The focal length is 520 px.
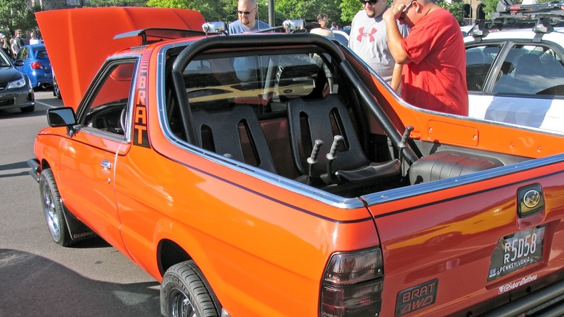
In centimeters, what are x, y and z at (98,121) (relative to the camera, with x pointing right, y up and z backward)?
(-148, 30, -418)

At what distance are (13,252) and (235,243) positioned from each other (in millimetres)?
3188

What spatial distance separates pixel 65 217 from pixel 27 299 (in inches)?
31.9

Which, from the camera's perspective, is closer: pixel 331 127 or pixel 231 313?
pixel 231 313

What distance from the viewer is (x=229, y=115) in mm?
3360

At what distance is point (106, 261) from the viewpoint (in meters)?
4.26

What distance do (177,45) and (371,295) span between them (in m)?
2.08

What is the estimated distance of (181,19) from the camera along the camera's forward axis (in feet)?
21.5

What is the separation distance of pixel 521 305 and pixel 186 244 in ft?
4.95

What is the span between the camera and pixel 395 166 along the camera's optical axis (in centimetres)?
326

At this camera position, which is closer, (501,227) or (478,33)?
(501,227)

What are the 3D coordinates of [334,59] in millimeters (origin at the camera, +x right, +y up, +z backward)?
(392, 733, -3836)

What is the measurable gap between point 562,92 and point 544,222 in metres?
3.09

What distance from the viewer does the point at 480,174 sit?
211 centimetres

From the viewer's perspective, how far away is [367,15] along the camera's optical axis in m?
5.14

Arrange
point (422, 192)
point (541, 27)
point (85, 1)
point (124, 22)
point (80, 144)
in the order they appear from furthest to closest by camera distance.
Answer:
point (85, 1) → point (124, 22) → point (541, 27) → point (80, 144) → point (422, 192)

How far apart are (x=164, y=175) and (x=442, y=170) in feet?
5.05

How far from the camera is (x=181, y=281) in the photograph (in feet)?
8.32

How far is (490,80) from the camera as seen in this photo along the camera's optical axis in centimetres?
530

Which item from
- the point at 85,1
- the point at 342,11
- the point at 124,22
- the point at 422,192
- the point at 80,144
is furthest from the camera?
the point at 85,1

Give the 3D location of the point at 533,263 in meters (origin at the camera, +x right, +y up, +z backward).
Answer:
(1.11, -0.46, -2.29)

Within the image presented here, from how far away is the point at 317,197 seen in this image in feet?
6.21
